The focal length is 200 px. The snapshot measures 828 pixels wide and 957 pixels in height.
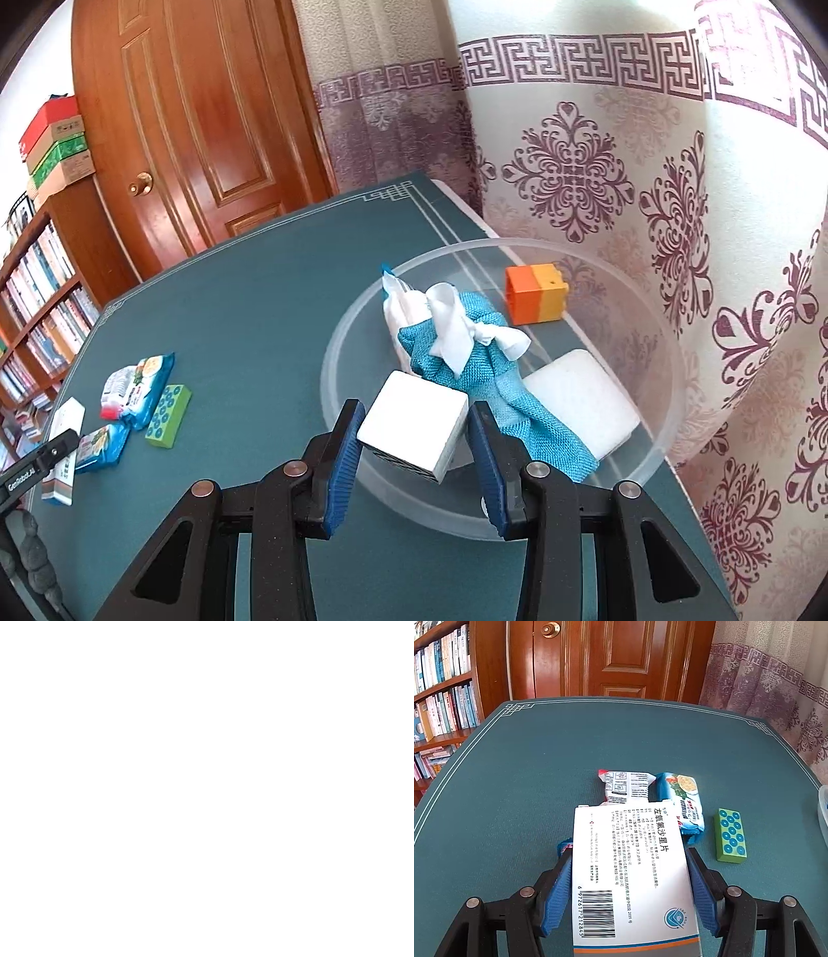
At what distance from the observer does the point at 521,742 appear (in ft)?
1.012

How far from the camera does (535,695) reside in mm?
776

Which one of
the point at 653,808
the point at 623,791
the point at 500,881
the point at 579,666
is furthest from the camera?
the point at 579,666

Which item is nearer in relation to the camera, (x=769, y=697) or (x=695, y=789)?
(x=695, y=789)

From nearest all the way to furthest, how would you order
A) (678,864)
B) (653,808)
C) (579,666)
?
(678,864)
(653,808)
(579,666)

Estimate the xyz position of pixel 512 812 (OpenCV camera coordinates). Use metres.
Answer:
(-0.125, 0.025, 0.206)

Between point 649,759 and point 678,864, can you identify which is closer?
point 678,864

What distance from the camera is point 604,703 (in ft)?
1.419

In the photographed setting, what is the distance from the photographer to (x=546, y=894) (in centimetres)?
7.4

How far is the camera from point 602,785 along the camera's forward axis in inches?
9.67

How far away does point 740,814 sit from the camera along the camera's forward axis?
224 mm

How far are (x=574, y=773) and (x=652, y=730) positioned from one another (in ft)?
0.559

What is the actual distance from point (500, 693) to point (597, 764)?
0.718m

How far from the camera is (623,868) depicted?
0.099 metres

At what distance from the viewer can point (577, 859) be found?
0.343 feet

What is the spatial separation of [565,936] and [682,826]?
0.140m

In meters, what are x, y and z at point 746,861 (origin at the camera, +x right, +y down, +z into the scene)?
(0.132, 0.076, 0.176)

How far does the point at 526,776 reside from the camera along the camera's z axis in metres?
0.250

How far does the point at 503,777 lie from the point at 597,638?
696mm

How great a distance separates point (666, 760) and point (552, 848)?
19.8 cm

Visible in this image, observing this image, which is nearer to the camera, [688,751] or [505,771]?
[505,771]

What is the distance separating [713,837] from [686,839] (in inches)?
1.51

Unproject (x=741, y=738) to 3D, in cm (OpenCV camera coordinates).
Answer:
(26.1, -11.3, 37.6)
